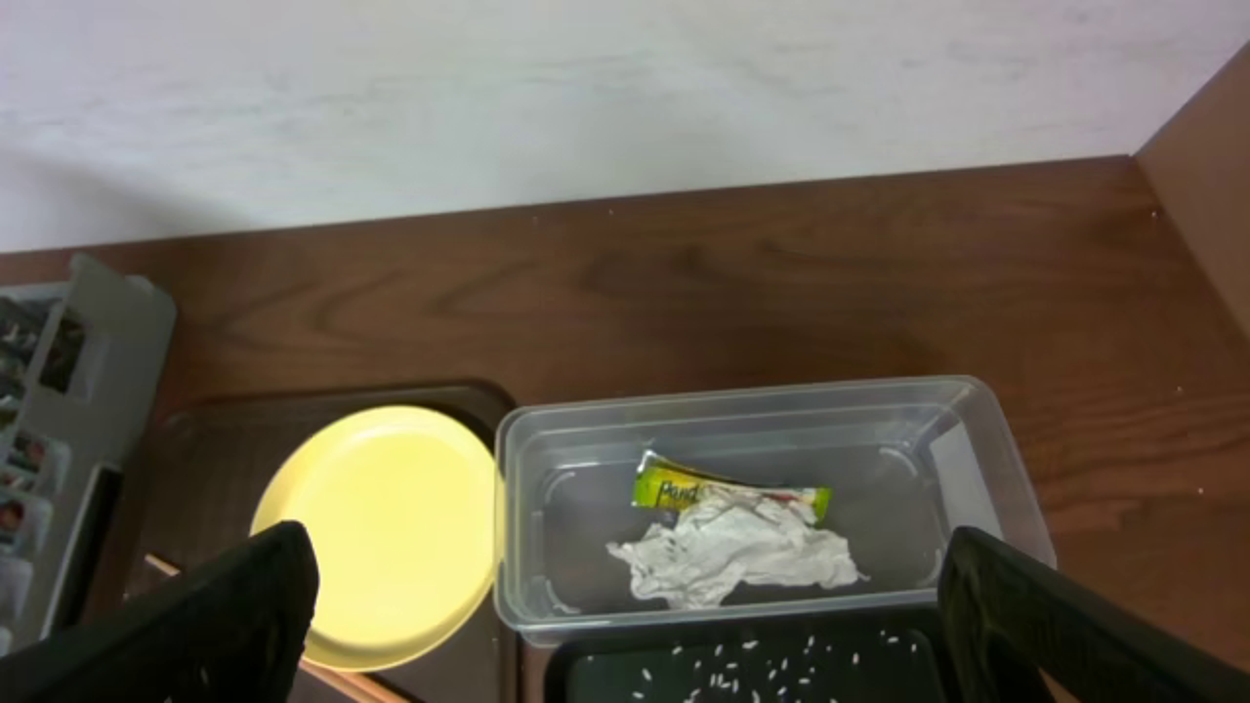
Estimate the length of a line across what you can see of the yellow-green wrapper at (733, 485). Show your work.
True size ≈ 14.0 cm
Opposite edges: (636, 478), (831, 493)
Apparent size = sqrt((831 - 636)^2 + (493 - 478)^2) = 196 px
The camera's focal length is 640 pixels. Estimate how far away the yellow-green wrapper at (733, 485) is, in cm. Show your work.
Depth = focal length * true size / apparent size = 640 * 14.0 / 196 = 45.7 cm
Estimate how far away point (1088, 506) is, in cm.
47.0
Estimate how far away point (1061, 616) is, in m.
0.070
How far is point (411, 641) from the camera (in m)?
0.433
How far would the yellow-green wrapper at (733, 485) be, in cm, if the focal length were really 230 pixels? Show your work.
Depth = focal length * true size / apparent size = 230 * 14.0 / 196 = 16.4 cm
